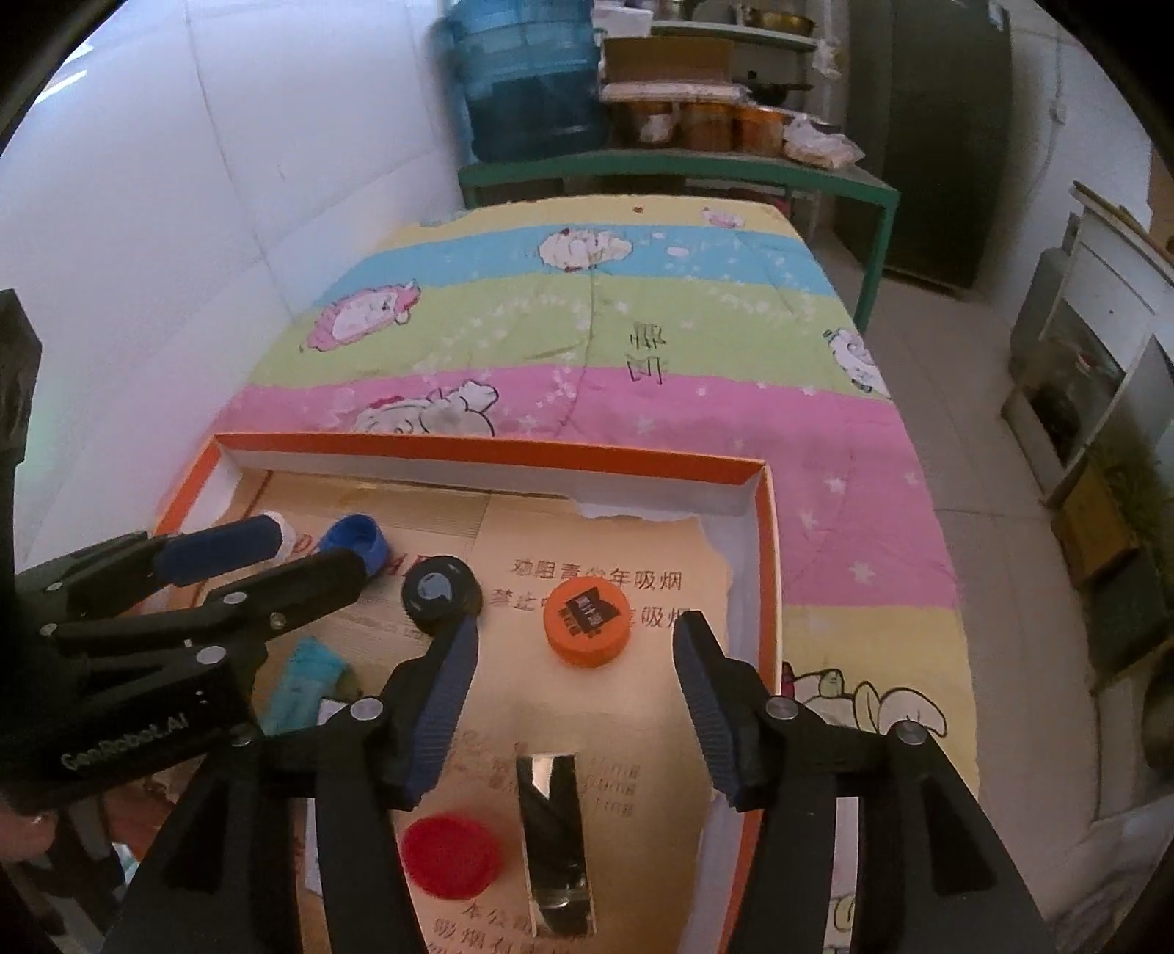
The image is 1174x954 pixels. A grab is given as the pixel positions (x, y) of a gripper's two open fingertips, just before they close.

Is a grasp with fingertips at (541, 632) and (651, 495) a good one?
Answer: No

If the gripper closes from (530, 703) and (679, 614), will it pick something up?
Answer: No

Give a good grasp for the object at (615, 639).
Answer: [[517, 638], [658, 613]]

